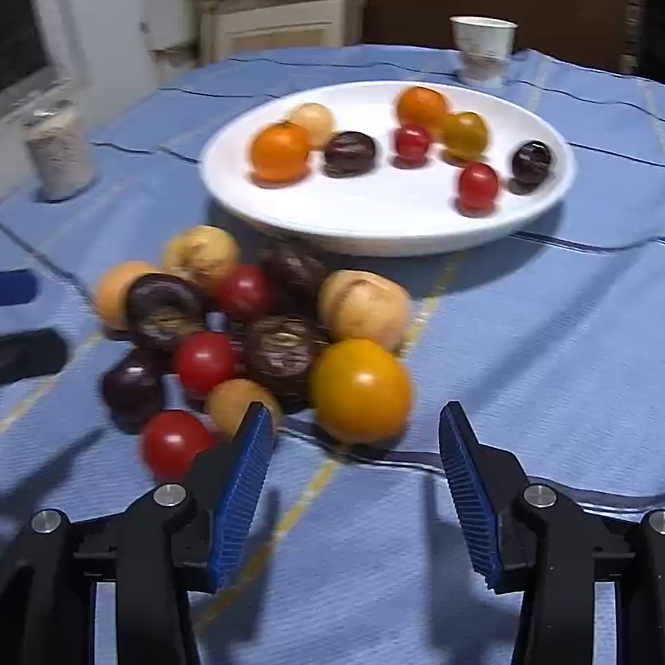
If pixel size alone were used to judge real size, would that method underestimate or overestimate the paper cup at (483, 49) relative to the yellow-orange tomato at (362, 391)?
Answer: underestimate
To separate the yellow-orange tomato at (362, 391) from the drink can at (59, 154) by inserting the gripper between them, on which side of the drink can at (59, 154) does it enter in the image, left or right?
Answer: right
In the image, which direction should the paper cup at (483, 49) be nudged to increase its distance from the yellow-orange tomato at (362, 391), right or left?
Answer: right
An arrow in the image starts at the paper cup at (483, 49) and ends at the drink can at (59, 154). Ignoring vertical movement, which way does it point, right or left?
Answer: left
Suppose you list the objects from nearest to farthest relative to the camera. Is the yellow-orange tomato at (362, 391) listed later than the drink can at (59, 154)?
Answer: no
